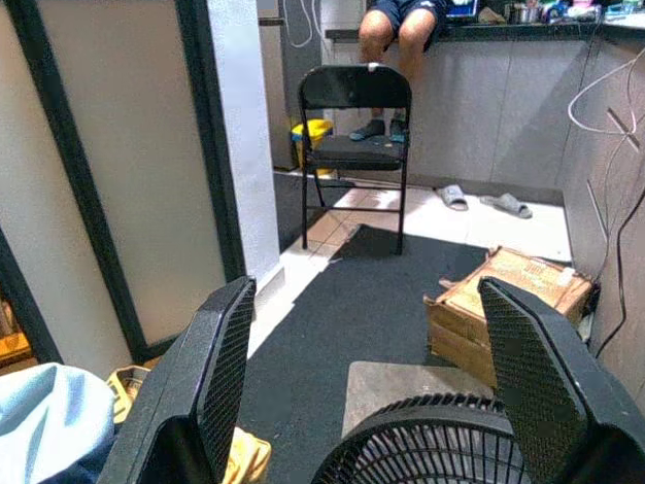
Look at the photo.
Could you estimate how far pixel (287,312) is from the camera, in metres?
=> 1.34 meters
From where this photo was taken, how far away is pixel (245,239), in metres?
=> 1.20 meters
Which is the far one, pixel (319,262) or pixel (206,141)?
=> Pixel (319,262)
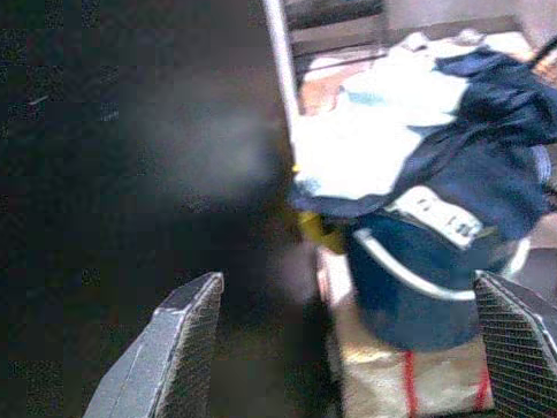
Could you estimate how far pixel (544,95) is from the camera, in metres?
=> 0.54 meters
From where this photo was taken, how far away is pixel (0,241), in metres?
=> 0.22 meters
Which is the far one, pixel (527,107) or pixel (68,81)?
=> Pixel (527,107)
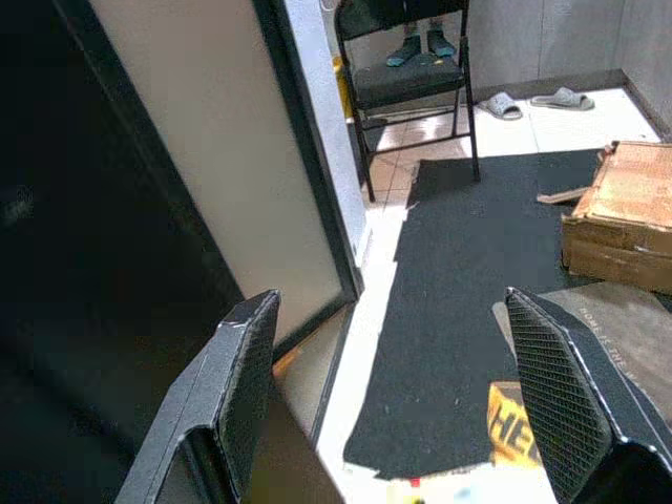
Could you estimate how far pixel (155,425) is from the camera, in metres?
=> 0.07 meters
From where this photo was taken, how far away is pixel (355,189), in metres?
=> 1.18 meters
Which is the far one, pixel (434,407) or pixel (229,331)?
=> Pixel (434,407)
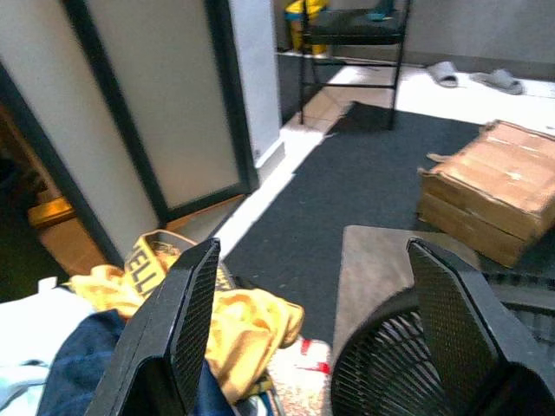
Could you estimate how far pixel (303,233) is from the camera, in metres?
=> 1.07 meters
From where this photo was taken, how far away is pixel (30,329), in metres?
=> 0.24 meters
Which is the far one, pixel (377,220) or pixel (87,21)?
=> Pixel (377,220)
